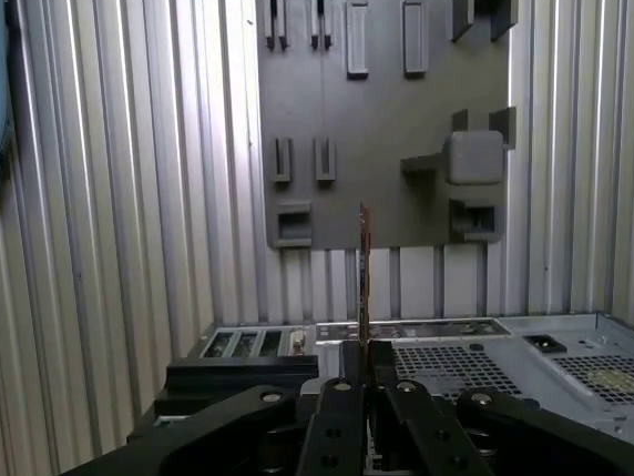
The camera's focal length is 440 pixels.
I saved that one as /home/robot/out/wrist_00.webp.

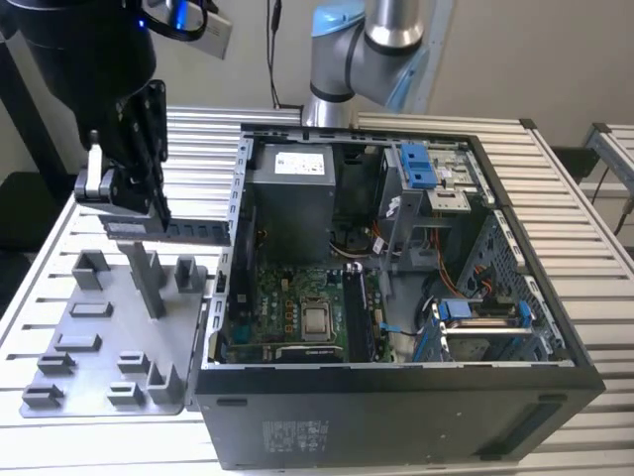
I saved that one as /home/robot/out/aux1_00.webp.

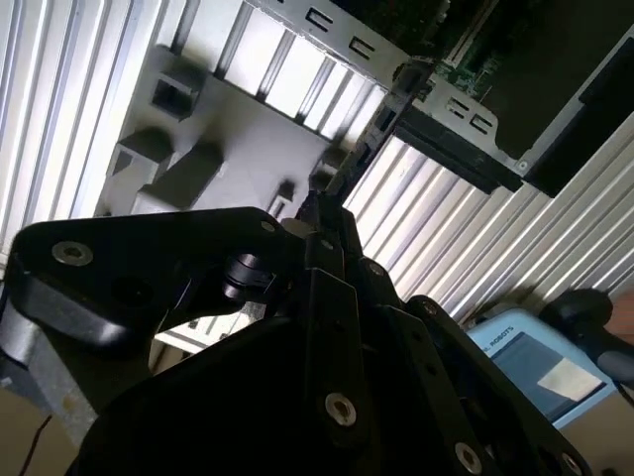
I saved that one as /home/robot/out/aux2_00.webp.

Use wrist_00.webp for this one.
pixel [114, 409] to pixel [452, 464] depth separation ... 32.1 cm
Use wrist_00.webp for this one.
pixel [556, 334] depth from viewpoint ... 36.9 cm
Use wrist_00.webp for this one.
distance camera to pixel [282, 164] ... 35.2 cm
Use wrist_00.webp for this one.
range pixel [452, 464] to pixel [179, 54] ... 37.0 cm
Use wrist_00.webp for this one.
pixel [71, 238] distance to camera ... 38.1 cm
